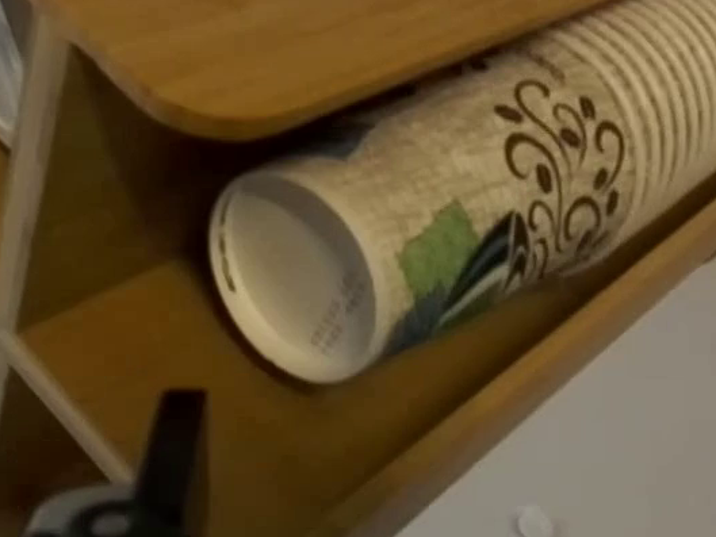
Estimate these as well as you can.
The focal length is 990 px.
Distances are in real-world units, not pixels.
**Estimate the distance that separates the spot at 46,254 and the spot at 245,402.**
6.7 cm

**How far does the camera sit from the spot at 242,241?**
26.7 cm

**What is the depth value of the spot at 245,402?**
27.1 cm

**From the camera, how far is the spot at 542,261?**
28.5 cm

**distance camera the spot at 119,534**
10.8 cm

